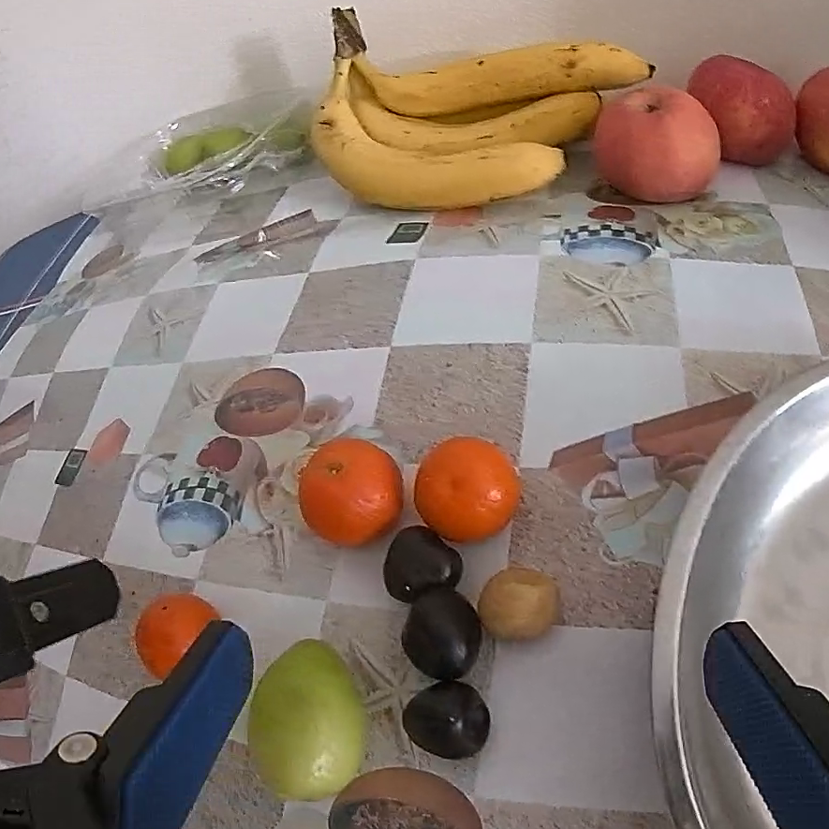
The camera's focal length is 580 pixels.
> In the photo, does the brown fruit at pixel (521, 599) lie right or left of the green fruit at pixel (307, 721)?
Right.
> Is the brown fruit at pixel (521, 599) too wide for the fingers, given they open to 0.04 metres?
No.
